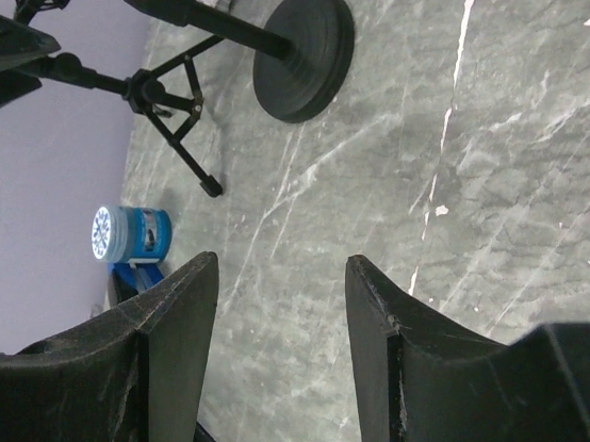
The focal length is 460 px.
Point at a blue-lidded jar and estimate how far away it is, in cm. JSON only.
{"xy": [133, 229], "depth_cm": 50.9}
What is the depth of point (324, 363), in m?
0.34
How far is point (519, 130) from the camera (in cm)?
24.8
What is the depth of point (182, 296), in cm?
10.8
